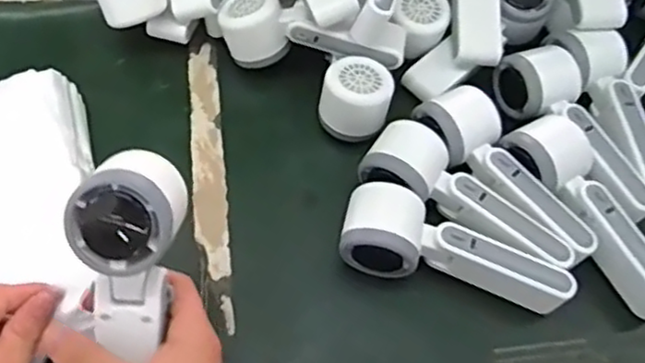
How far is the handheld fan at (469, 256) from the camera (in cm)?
50.5
